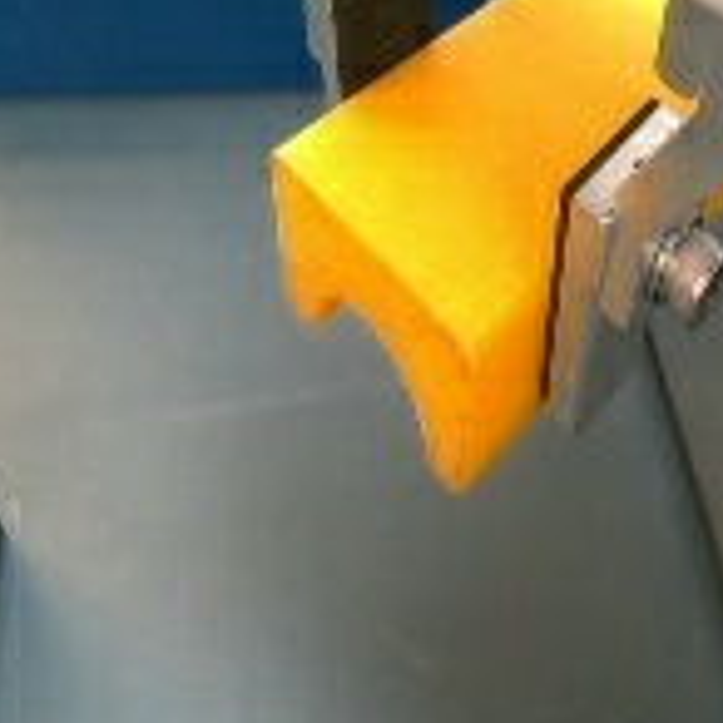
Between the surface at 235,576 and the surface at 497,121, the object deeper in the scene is the surface at 235,576.
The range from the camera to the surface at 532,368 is 129 mm.
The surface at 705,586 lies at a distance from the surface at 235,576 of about 138 mm.
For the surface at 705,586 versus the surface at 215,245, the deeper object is the surface at 215,245.
